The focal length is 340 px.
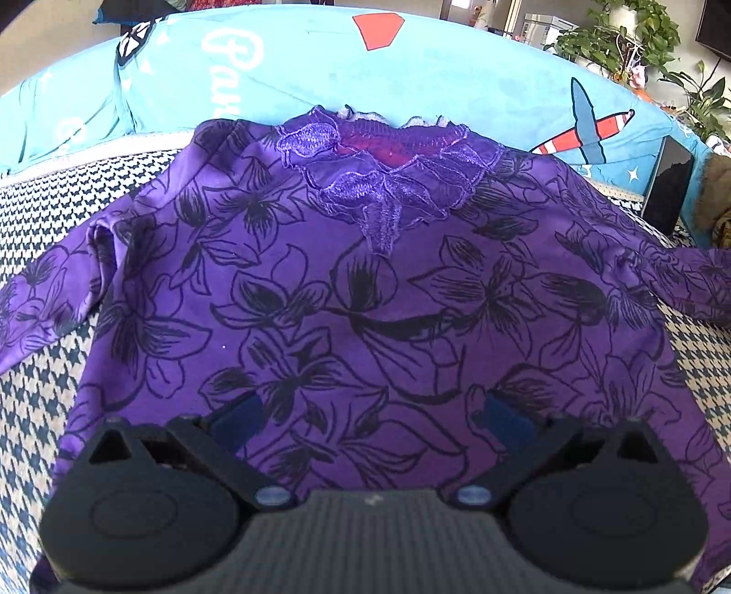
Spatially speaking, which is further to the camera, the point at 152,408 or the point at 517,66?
the point at 517,66

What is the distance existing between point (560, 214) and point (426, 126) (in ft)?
0.576

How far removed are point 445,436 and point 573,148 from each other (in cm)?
42.8

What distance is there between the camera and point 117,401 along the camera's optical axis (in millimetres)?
159

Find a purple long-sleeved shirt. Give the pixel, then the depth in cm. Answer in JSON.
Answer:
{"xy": [365, 293], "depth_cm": 22.9}

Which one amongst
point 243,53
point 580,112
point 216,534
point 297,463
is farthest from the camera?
point 580,112

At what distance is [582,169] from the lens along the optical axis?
1.276ft

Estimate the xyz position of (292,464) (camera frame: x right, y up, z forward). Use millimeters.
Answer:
(-41, -76, 159)

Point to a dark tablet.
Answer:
(664, 183)

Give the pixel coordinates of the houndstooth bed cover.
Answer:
(41, 389)

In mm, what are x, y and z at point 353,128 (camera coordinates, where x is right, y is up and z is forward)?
(-20, 188, 305)

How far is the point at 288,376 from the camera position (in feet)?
0.621

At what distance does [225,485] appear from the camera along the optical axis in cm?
6.1

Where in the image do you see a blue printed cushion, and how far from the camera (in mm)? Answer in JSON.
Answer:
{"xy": [411, 68], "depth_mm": 322}

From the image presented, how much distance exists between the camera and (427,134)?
0.332 metres

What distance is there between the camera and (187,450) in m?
0.071

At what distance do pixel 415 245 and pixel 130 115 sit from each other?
42.2 centimetres

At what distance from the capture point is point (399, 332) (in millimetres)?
214

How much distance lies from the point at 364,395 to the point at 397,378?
0.073 feet

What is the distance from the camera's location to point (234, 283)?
223mm

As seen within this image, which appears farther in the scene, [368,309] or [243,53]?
[243,53]
